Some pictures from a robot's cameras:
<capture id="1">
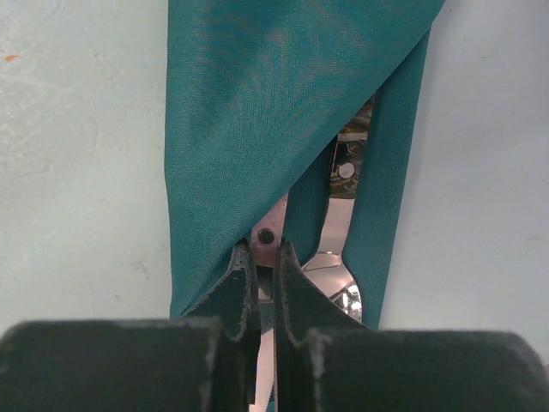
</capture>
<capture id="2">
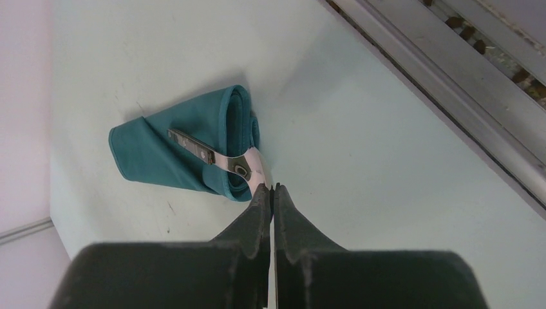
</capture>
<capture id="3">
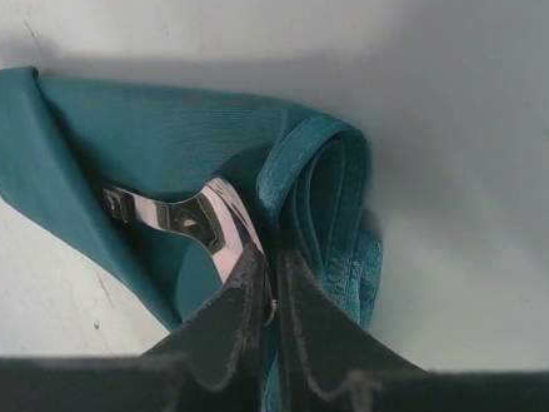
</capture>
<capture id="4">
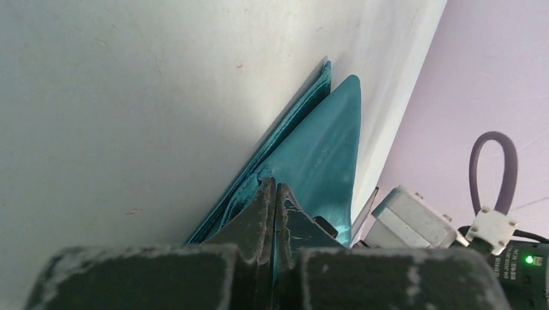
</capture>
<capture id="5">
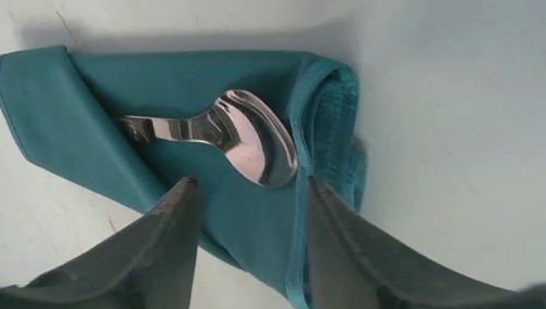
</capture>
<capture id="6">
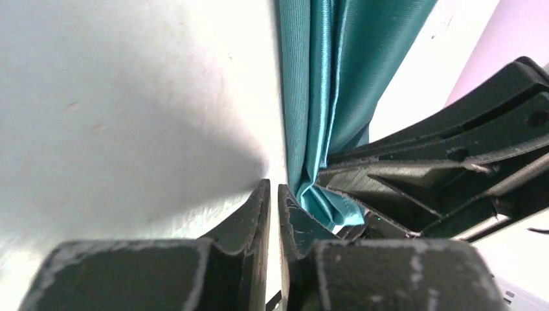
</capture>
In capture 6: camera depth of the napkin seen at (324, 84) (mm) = 123
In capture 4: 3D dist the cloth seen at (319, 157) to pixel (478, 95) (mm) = 527
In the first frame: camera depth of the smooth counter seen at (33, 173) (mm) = 147
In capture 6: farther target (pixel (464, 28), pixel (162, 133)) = pixel (464, 28)
